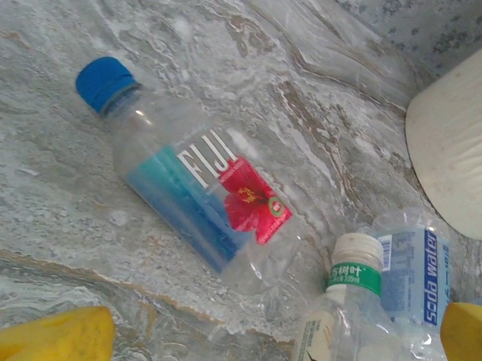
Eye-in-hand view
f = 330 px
Operator: If a card slides sideways across the lens and the green-banded bottle at (347, 333) is still visible after the Fiji bottle at (201, 196) is hidden, which side did the card come from, right or left?
Robot: left
Operator: If the wrist camera were aimed at the Fiji bottle at (201, 196), which way should it pan to aim at the green-banded bottle at (347, 333), right or left?
Robot: right
